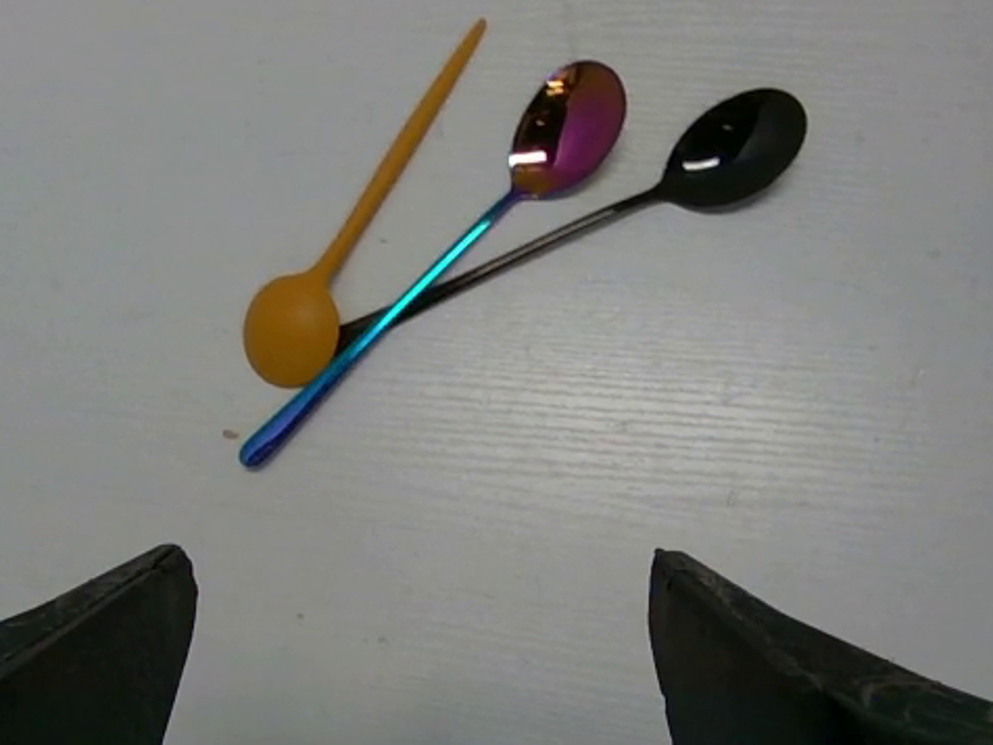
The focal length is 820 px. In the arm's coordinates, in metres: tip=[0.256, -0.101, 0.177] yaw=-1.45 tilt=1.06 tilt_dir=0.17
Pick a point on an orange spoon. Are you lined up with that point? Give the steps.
Orange spoon: at (288, 332)
Spot straight below the gripper: (474, 593)
Gap right in the image ≈ -0.072 m
Gap up in the image ≈ 0.101 m
Image right, in the arm's axes = (cos(yaw), sin(yaw)) = (cos(-1.45), sin(-1.45)) = (0.121, -0.993)
Image up, in the arm's axes = (-sin(yaw), cos(yaw)) = (0.993, 0.121)
Move = gap right × image right + gap up × image up = -0.072 × (0.121, -0.993) + 0.101 × (0.993, 0.121) = (0.092, 0.084) m
Target = tip + move = (0.256, -0.101) + (0.092, 0.084) = (0.348, -0.017) m
Distance to move = √(0.092² + 0.084²) = 0.125 m
Lined up (within 0.02 m)? 0.125 ≥ 0.02, so no
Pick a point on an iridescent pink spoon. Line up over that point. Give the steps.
Iridescent pink spoon: at (572, 122)
Spot straight below the gripper: (474, 593)
Gap right in the image ≈ 0.039 m
Gap up in the image ≈ 0.176 m
Image right, in the arm's axes = (cos(yaw), sin(yaw)) = (cos(-1.45), sin(-1.45)) = (0.121, -0.993)
Image up, in the arm's axes = (-sin(yaw), cos(yaw)) = (0.993, 0.121)
Move = gap right × image right + gap up × image up = 0.039 × (0.121, -0.993) + 0.176 × (0.993, 0.121) = (0.179, -0.017) m
Target = tip + move = (0.256, -0.101) + (0.179, -0.017) = (0.435, -0.118) m
Distance to move = √(0.179² + (-0.017)²) = 0.180 m
Lined up before the move (within 0.02 m)? 0.180 ≥ 0.02, so no
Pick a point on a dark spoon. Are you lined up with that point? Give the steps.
Dark spoon: at (735, 153)
Spot straight below the gripper: (474, 593)
Gap right in the image ≈ 0.100 m
Gap up in the image ≈ 0.160 m
Image right, in the arm's axes = (cos(yaw), sin(yaw)) = (cos(-1.45), sin(-1.45)) = (0.121, -0.993)
Image up, in the arm's axes = (-sin(yaw), cos(yaw)) = (0.993, 0.121)
Move = gap right × image right + gap up × image up = 0.100 × (0.121, -0.993) + 0.160 × (0.993, 0.121) = (0.171, -0.080) m
Target = tip + move = (0.256, -0.101) + (0.171, -0.080) = (0.427, -0.181) m
Distance to move = √(0.171² + (-0.080)²) = 0.189 m
Lined up (within 0.02 m)? 0.189 ≥ 0.02, so no
